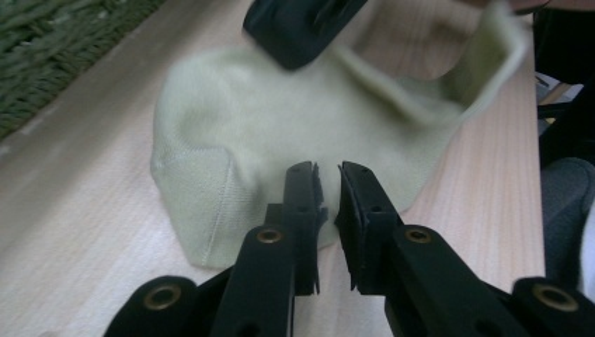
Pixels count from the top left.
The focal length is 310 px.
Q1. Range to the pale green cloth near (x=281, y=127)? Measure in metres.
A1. I'd say 0.116 metres.

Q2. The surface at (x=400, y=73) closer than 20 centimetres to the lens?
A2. Yes.

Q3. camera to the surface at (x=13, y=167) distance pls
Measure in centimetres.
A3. Estimated at 9.6 centimetres.

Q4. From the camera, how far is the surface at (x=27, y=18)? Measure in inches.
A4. Somewhere near 3.5 inches.

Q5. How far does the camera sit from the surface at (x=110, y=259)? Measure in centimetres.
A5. That's 9.1 centimetres.

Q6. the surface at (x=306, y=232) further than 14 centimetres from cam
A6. No.

